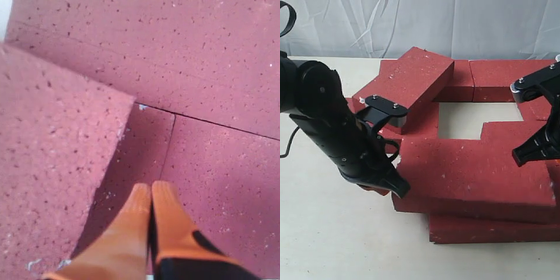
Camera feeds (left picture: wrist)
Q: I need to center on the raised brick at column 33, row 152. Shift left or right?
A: Left.
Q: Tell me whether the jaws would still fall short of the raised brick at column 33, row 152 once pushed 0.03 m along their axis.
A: No.
